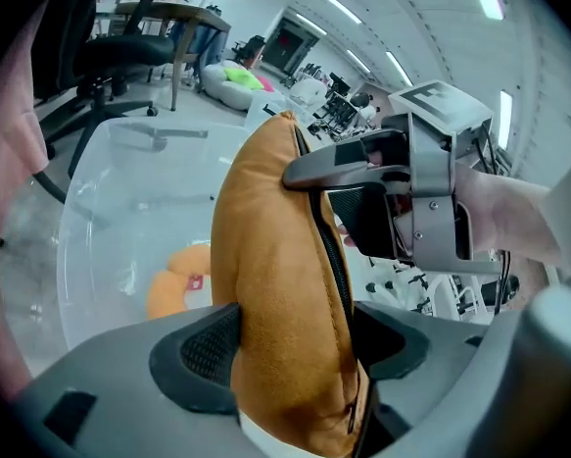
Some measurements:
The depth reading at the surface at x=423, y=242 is 7.2 cm.
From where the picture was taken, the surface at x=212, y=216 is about 53.6 cm away.
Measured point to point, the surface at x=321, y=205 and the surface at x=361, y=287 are 90.0 cm apart.
